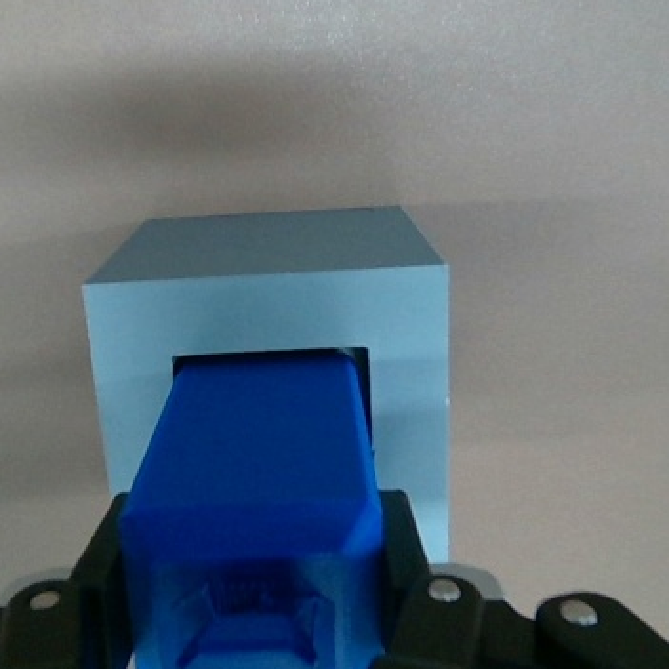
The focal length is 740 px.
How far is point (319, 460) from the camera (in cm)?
14.3
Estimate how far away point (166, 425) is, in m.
0.158
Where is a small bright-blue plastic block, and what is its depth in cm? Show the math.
Position in the image: (252, 536)
Edges: (121, 532), (382, 532)
Span in pixels = 382 − 121 = 261 px
Actual span ≈ 4.5 cm
Depth = focal length × actual span / span in pixels = 740 × 4.5 / 261 = 12.8 cm
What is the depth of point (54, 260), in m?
0.256
